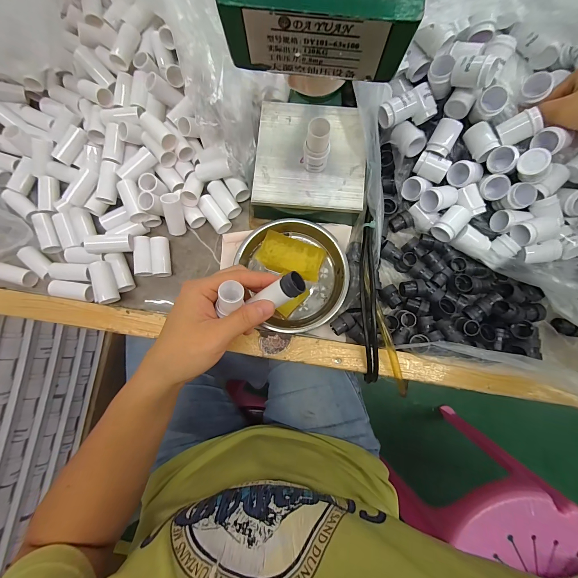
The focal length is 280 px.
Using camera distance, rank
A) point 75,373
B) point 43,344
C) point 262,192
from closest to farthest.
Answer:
point 262,192 → point 43,344 → point 75,373

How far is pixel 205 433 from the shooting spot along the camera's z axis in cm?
44.1

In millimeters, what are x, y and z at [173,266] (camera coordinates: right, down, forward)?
(-143, -28, 349)

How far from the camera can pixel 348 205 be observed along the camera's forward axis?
308mm

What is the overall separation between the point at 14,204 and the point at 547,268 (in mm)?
631

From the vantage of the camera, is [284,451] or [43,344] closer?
[284,451]

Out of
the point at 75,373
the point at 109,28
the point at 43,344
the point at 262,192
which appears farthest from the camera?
the point at 75,373

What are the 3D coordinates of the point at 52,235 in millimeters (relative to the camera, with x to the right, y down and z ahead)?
(-286, -64, 343)

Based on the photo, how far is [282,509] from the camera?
23.7 centimetres

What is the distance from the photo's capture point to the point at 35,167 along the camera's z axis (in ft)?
1.16

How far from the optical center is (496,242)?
31.3cm

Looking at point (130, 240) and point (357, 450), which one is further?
point (357, 450)

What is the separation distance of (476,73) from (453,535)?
28.43 inches

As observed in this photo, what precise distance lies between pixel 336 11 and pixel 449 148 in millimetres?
241

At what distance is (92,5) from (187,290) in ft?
1.30

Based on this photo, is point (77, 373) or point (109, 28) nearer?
point (109, 28)

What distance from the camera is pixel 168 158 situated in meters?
0.34

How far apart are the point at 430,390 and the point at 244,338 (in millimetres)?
817

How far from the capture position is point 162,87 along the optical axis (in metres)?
0.33

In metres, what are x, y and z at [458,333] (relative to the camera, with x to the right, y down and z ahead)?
(0.184, 0.049, 0.308)

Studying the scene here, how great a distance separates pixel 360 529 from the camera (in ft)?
0.68

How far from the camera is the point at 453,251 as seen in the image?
32.7 centimetres

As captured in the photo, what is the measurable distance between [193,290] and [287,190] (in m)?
0.15
